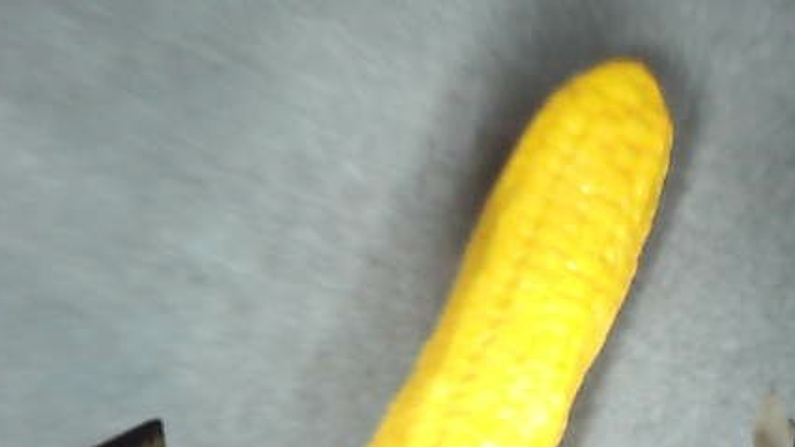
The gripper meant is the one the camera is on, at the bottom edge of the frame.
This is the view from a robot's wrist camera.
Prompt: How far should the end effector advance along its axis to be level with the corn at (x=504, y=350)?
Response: 3.5 cm

